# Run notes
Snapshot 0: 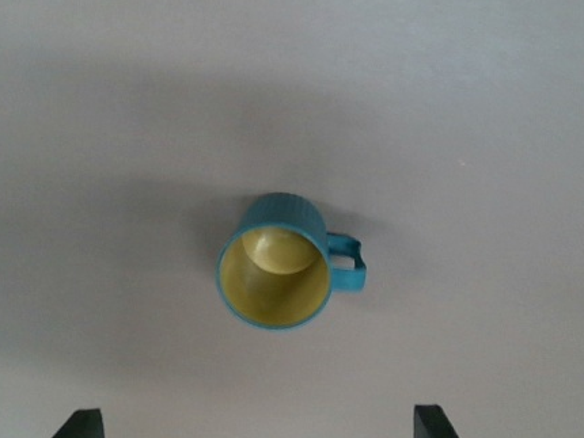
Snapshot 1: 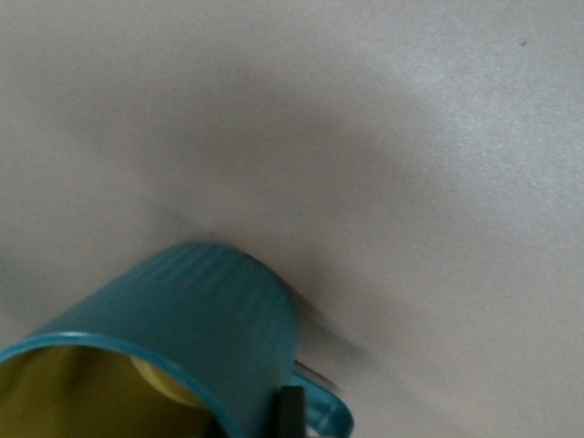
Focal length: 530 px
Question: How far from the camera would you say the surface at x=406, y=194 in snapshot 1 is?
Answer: 189 millimeters from the camera.

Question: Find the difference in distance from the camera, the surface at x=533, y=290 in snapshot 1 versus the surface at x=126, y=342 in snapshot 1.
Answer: I'd say 70 millimeters.

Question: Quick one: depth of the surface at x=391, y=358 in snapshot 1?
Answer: The depth is 203 millimeters.

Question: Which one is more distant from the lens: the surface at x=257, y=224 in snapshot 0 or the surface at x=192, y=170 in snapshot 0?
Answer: I'd go with the surface at x=192, y=170 in snapshot 0.

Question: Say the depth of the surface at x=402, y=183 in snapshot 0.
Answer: 442 millimeters, roughly.

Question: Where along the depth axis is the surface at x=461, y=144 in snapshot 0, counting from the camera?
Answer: Estimated at 429 millimeters.

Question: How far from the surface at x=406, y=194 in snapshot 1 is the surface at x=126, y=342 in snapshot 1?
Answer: 111 millimeters or so.

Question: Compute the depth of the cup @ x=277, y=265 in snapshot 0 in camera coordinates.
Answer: I'd say 464 millimeters.

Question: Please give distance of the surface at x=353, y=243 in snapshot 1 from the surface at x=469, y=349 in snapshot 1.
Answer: Just about 60 millimeters.

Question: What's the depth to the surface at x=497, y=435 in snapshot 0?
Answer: Its depth is about 506 millimeters.

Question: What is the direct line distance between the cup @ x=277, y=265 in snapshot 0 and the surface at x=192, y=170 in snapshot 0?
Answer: Looks like 111 millimeters.

